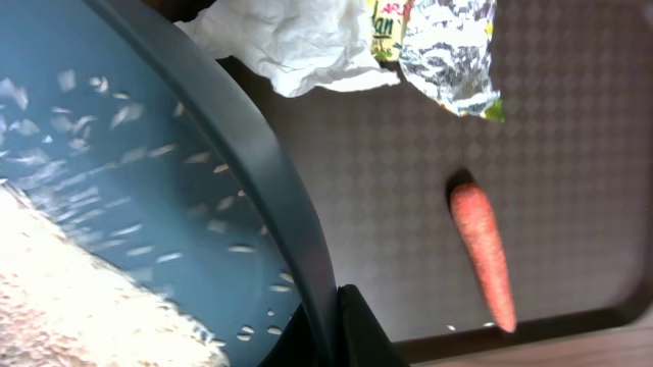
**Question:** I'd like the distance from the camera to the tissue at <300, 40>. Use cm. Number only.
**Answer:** 21

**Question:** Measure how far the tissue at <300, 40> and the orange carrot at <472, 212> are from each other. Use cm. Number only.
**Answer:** 17

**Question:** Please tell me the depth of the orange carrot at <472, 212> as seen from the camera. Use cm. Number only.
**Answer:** 24

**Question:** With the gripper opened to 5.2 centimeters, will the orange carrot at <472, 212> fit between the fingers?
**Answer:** Yes.

